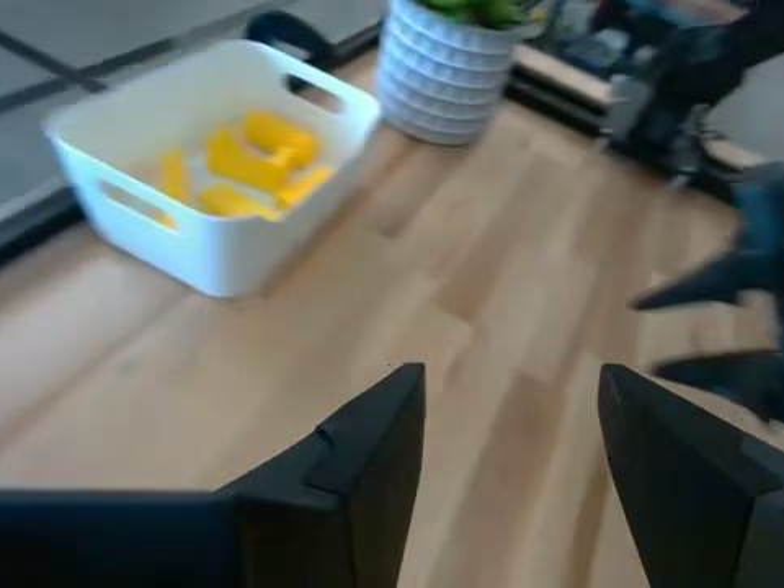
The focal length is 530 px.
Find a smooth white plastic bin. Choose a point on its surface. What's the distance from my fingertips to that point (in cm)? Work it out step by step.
Where the fingertips would meet: pixel (521, 391), depth ≈ 11.0 cm
Smooth white plastic bin: pixel (159, 113), depth ≈ 39.0 cm
Forward = object depth - fingertip depth = 39.0 - 11.0 = 28.0 cm
Right of the fingertips ≈ -24.3 cm
Down from the fingertips ≈ -15.7 cm
Straight-line distance = √(forward² + right² + down²) = √(28.0² + (-24.3)² + (-15.7)²) = 40.3 cm
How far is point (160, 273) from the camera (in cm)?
36.3
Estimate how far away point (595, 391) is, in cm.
40.7
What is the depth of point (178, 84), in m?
0.40
